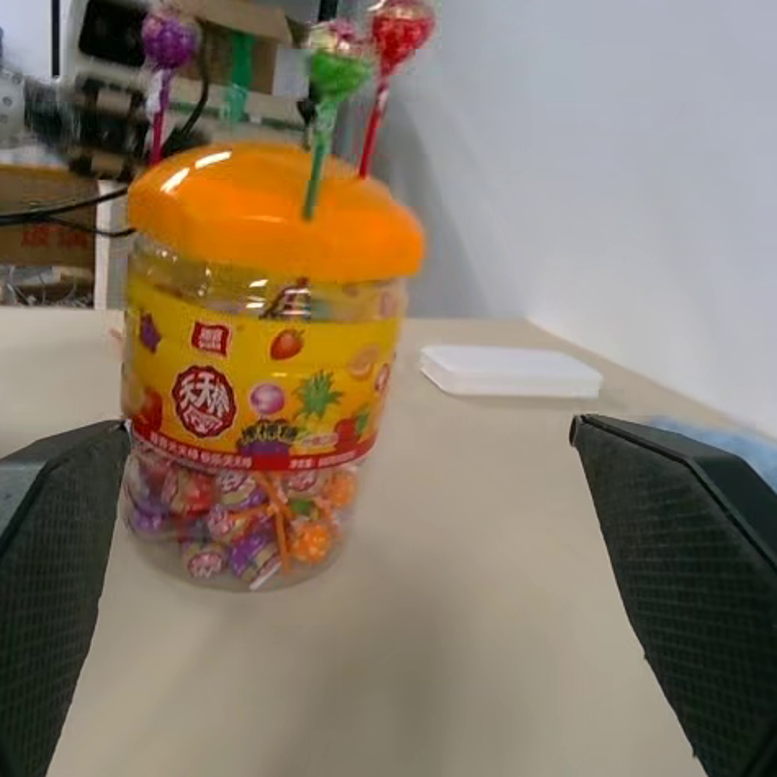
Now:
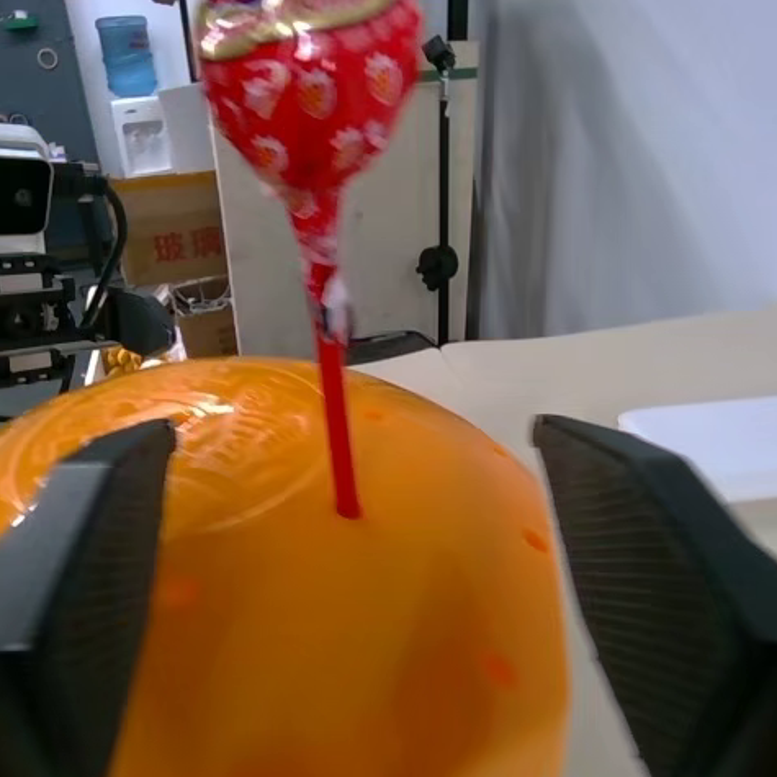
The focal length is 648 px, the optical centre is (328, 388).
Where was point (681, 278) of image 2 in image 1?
[463, 304]
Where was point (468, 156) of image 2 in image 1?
hidden
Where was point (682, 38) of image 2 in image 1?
[473, 134]
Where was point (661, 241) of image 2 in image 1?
[451, 276]
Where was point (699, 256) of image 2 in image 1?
[475, 287]
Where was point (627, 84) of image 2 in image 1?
[435, 160]
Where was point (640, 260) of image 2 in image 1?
[436, 290]
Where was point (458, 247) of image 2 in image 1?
hidden
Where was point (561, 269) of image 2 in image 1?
hidden
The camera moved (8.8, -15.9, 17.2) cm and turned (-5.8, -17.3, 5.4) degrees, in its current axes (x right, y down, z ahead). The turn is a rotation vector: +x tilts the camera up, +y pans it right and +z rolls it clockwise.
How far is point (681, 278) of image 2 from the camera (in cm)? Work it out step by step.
Match in image 1: (463, 304)
Lens distortion: small
With the camera's turn undone = (463, 304) rotated by (5.8, 17.3, -5.4) degrees = (680, 197)
Shift in y = 197 - 278 = -81 px
Pixels from centre = 197 - 388 = -191 px
Depth = (focal length * move down - pixels from centre * move ahead) / shift = (648 * (-15.9) - (-191) * 17.2) / (-81) = (-10303.2 - (-3285.2)) / (-81) = -7018 / (-81) = 86.6 cm
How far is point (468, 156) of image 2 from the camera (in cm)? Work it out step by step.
Match in image 1: hidden, so can't triangulate
Estimated depth ~ 105.8 cm
